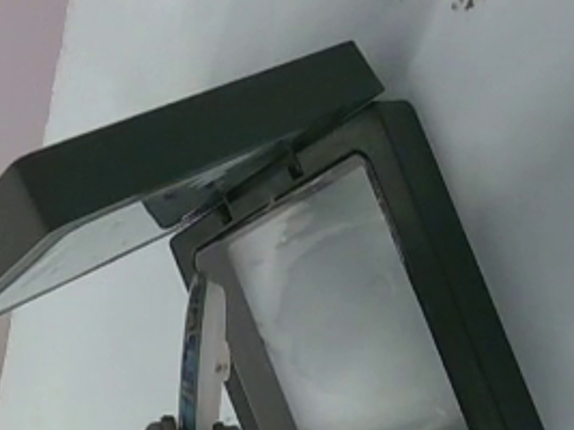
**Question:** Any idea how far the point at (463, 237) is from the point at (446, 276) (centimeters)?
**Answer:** They're about 0.7 cm apart.

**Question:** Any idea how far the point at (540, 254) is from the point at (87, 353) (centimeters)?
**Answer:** They're about 15.3 cm apart.

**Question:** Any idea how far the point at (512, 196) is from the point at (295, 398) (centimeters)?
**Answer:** They're about 6.6 cm apart.

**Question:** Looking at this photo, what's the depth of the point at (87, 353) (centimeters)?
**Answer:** About 24.6 cm from the camera.

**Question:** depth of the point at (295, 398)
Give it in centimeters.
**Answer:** Estimated at 17.5 cm.

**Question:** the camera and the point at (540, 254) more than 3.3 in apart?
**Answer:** Yep

